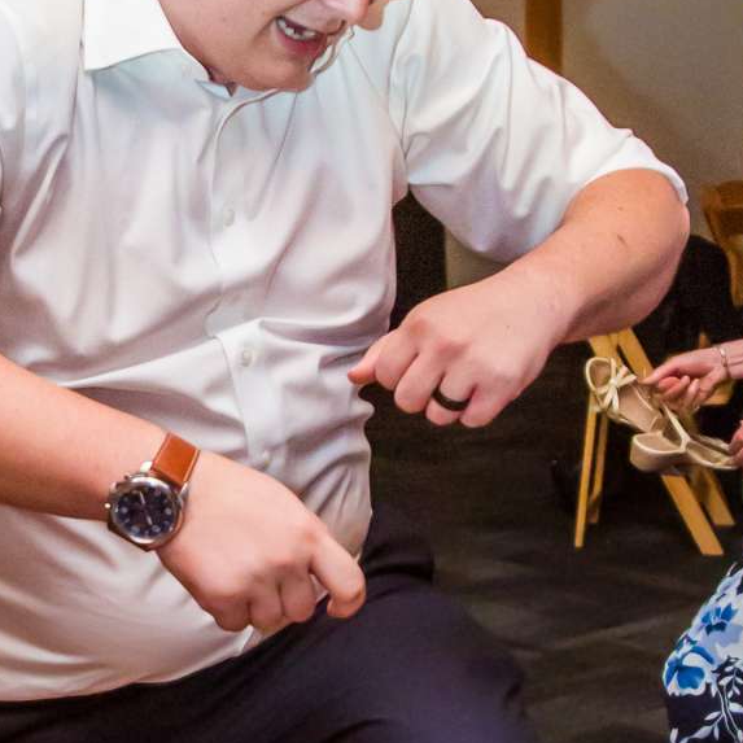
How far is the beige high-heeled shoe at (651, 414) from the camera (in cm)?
386.1
